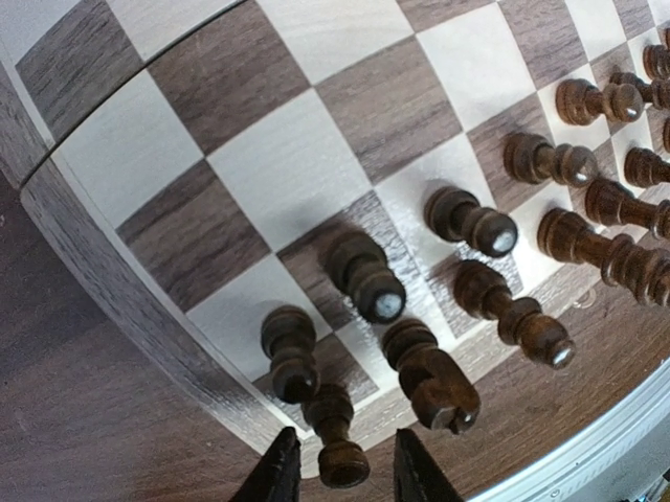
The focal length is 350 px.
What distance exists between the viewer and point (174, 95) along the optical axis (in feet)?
0.230

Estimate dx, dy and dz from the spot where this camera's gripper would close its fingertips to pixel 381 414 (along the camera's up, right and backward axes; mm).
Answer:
(-2, 12, -26)

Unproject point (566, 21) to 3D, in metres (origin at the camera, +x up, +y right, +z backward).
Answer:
(0.079, 0.074, -0.082)

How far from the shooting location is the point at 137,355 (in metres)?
0.117

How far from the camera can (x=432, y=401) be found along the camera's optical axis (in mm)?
76

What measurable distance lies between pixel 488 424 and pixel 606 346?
0.096 m

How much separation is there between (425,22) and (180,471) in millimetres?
206

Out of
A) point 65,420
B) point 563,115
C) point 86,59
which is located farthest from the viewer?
point 65,420

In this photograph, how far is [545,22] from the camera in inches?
3.19

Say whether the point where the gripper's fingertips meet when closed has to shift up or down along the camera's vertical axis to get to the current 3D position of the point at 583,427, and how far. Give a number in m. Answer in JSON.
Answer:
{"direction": "down", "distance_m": 0.078}

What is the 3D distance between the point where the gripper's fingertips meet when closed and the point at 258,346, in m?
0.039

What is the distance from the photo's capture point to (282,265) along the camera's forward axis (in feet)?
0.298

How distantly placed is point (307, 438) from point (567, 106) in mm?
142

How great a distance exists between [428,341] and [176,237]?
0.074 metres

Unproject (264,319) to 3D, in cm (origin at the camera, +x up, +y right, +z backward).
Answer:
(-1.6, -2.2, -9.4)

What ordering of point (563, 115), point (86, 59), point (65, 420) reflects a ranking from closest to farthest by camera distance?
point (86, 59) < point (563, 115) < point (65, 420)

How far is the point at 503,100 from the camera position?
8.8 cm

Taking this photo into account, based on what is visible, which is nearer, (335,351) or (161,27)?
(161,27)

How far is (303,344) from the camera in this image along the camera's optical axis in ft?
0.276

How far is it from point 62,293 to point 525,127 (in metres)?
0.168

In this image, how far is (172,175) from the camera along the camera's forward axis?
77mm

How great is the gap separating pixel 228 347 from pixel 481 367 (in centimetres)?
9.0

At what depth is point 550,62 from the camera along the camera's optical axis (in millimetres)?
86

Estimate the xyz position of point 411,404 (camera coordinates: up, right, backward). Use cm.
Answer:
(-3.5, 1.7, -8.2)

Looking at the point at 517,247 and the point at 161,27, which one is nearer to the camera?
the point at 161,27

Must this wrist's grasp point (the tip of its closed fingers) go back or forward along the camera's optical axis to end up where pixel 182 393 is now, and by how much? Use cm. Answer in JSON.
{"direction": "forward", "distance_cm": 3.3}

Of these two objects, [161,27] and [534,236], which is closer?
[161,27]
